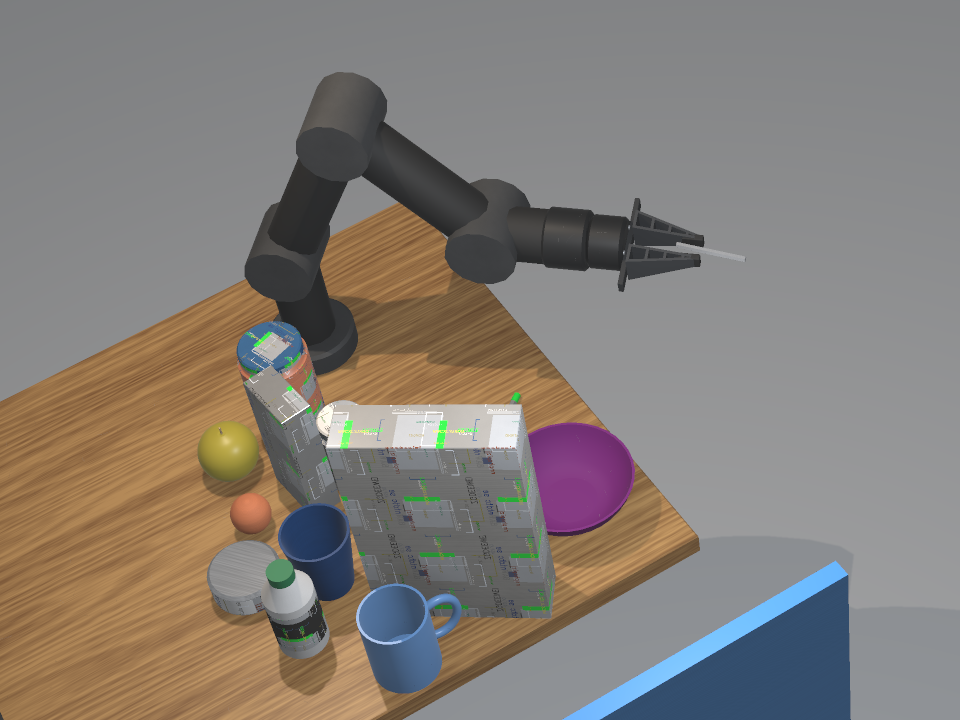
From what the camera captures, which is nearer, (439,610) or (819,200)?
(439,610)

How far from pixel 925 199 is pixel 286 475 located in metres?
1.831

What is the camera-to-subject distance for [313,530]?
2.323 metres

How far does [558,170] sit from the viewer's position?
4024 millimetres

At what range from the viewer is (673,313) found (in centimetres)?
373.4

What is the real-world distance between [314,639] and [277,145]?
2.082m

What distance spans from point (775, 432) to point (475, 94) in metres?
1.086

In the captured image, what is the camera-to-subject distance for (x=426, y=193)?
7.543ft

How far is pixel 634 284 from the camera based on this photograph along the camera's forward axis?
12.450 ft

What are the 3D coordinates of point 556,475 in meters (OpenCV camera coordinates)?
(0.089, 0.134, 2.389)

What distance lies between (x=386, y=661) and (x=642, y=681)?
0.358 m

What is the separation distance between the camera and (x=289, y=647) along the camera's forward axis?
226.3cm

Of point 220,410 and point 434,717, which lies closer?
point 220,410

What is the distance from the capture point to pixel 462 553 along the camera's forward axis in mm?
2190

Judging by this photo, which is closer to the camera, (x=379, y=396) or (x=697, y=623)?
(x=379, y=396)

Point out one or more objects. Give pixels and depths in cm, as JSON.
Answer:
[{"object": "can", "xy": [240, 576], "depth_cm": 232.1}, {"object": "cup", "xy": [320, 548], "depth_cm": 234.2}]

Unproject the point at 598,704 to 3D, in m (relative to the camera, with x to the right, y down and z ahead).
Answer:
(0.110, 0.321, 1.920)

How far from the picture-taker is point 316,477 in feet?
7.752
